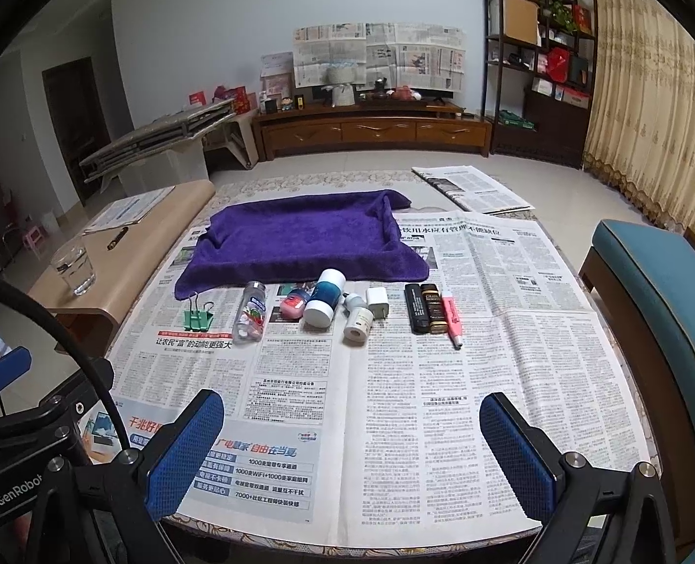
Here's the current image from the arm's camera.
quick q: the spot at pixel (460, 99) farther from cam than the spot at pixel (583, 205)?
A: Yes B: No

A: Yes

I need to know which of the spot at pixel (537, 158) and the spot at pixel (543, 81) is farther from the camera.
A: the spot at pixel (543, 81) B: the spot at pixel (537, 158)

B: the spot at pixel (537, 158)

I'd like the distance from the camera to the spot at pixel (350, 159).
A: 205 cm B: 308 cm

A: 205 cm

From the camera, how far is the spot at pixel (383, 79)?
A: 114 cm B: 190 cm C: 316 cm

B: 190 cm

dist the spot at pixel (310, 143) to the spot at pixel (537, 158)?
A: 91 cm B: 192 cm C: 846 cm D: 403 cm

B: 192 cm

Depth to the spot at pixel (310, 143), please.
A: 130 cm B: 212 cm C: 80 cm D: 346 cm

B: 212 cm

